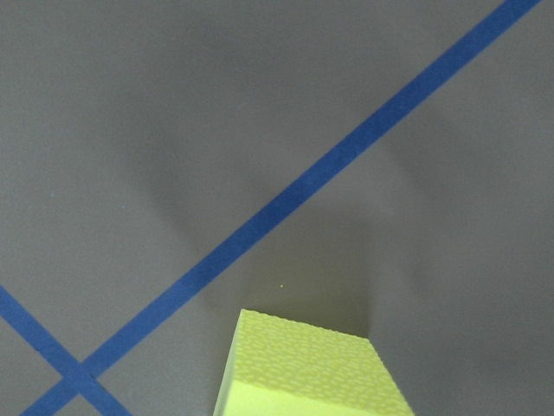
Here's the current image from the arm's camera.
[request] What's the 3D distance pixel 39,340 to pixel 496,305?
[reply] 20.7 centimetres.
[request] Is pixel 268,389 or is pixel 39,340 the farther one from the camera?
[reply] Pixel 39,340.
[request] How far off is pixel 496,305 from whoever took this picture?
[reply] 18.6 centimetres.
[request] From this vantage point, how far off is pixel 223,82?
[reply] 16.7 centimetres.
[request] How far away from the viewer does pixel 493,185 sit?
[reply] 17.8 centimetres.
